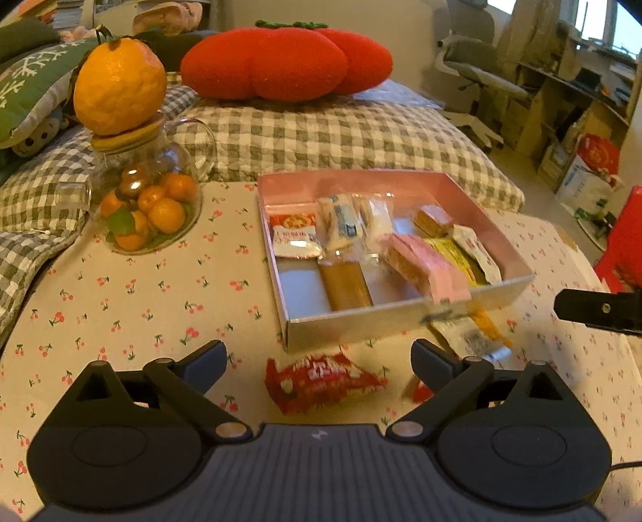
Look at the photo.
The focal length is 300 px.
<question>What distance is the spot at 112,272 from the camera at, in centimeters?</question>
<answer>26.2cm</answer>
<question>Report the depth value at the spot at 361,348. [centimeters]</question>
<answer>23.5cm</answer>
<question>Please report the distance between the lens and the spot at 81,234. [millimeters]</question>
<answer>266mm</answer>
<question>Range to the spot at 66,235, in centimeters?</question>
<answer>25.8cm</answer>
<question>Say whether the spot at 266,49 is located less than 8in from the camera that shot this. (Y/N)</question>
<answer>N</answer>
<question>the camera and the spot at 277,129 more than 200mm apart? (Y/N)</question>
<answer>Y</answer>
